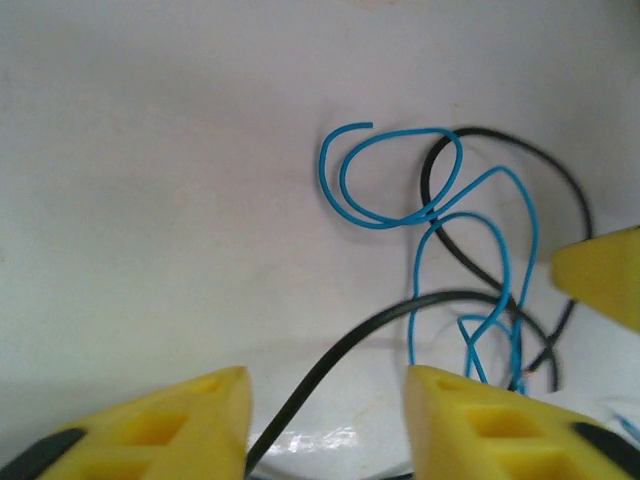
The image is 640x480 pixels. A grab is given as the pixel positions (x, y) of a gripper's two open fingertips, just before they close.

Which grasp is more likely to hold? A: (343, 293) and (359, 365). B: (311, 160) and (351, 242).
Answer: A

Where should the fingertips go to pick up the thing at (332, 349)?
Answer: [[344, 287], [373, 362]]

